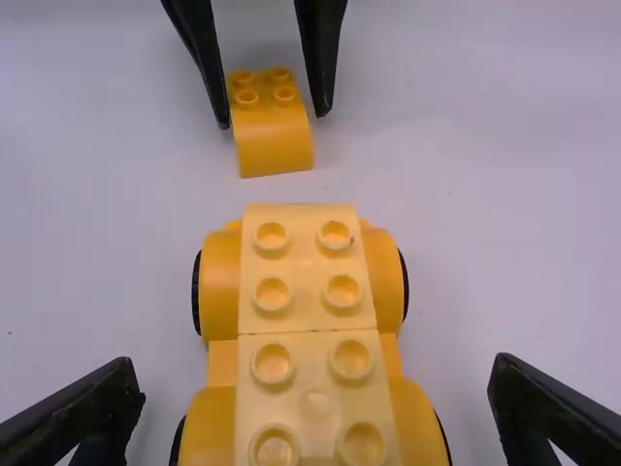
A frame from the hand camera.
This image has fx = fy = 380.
Along the viewing direction, how far away is the wheeled yellow car at (306, 311)? Use meters. Roughly is fine. Format: JSON Answer: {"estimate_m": 0.09}
how far is it the wheeled yellow car at (306, 311) to the point at (524, 185)
Use meters. Roughly is fine. Format: JSON Answer: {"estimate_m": 0.14}
Distance of the point at (45, 166) from the lens? Use meters. Roughly is fine. Format: JSON Answer: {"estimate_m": 0.17}
Compare the depth of the point at (524, 185) and the point at (102, 48). Which is farther? Format: JSON Answer: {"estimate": "point at (102, 48)"}
farther from camera: the point at (501, 266) or the point at (51, 135)? Format: JSON Answer: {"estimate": "point at (51, 135)"}
Is the camera more than 0.07m away from the point at (144, 239)? Format: JSON Answer: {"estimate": true}
